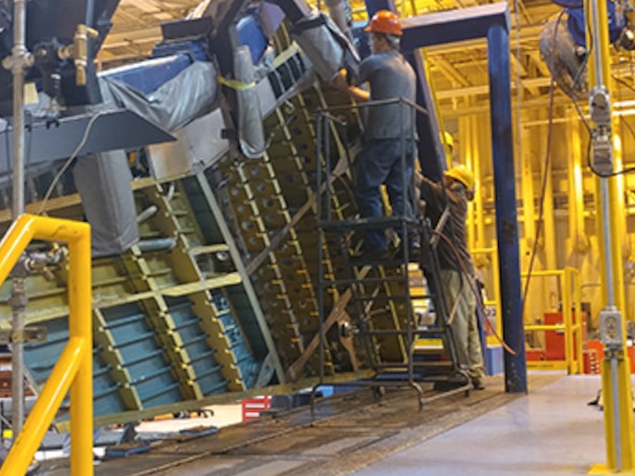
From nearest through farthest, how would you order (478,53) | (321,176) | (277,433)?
1. (277,433)
2. (321,176)
3. (478,53)

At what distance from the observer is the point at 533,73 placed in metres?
20.5

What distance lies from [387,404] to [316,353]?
84 centimetres

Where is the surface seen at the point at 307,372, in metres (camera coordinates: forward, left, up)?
(8.63, 0.10, -1.26)

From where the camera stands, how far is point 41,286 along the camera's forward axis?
6.03 metres

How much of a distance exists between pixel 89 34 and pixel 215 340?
14.3 feet

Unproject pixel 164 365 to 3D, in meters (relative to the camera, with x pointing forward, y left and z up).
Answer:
(6.95, 1.17, -0.97)

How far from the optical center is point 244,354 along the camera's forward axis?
7877mm

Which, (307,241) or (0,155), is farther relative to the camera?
(307,241)

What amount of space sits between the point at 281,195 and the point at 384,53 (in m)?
1.58

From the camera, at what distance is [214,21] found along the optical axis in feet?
18.3

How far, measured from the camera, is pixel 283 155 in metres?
8.23

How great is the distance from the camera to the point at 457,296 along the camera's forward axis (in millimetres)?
9190

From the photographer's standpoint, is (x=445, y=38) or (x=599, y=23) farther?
(x=445, y=38)

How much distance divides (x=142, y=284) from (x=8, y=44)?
3.49m

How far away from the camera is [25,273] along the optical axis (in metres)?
2.85

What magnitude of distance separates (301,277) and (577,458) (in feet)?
12.5

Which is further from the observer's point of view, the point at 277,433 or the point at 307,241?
the point at 307,241

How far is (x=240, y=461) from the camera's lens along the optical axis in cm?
533

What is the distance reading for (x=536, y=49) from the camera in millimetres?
19927

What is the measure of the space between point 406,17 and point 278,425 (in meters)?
4.63

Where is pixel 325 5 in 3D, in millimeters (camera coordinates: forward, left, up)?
(8391, -74, 2148)

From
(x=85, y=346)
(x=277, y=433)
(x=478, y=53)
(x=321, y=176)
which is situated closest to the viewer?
(x=85, y=346)
